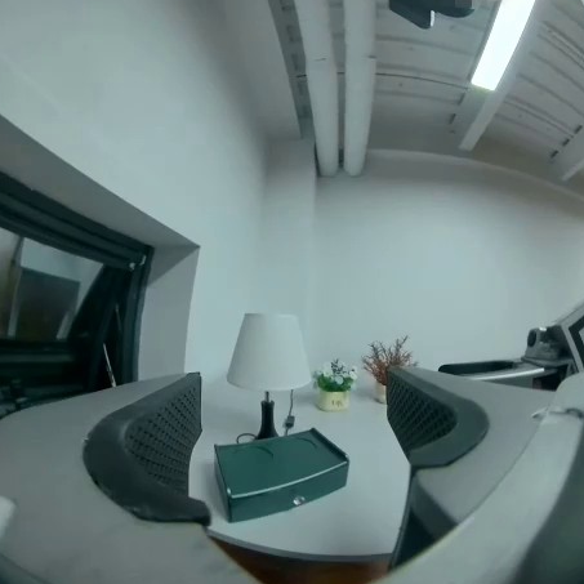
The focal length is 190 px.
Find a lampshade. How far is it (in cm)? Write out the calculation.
Position in the image: (270, 361)
Edges: (268, 313), (268, 389)
Apparent size = 389 - 313 = 76 px
True size ≈ 16.3 cm
Depth = focal length * true size / apparent size = 190 * 16.3 / 76 = 40.8 cm
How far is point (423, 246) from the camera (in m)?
1.329
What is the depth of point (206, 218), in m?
0.782
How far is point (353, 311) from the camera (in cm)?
132.3
